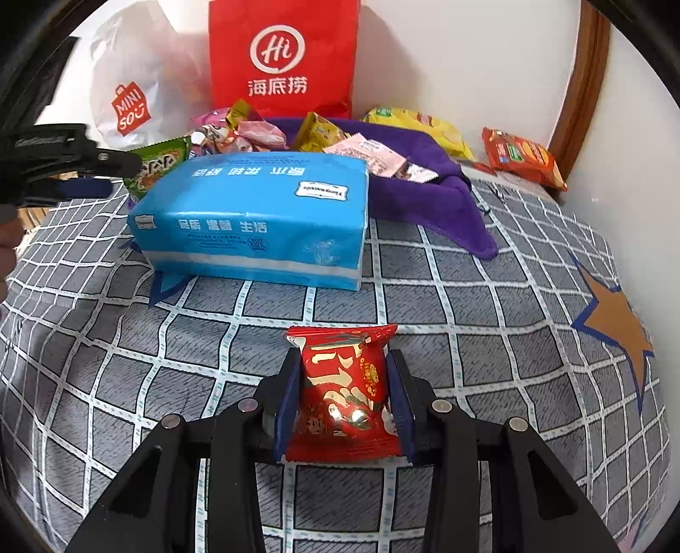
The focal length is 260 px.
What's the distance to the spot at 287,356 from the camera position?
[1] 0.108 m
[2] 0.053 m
1

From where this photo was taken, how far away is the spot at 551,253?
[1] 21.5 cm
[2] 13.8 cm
1

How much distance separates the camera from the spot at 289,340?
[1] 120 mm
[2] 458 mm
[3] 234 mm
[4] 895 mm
1

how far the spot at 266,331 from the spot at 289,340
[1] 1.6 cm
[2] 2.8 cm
2

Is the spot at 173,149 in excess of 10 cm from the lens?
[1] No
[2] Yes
2

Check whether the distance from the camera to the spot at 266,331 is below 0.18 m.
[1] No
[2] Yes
2

